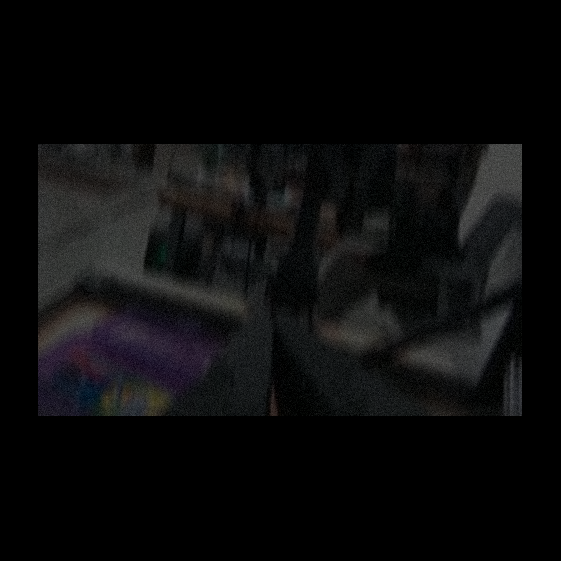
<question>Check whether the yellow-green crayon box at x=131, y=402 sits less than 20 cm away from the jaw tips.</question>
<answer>No</answer>
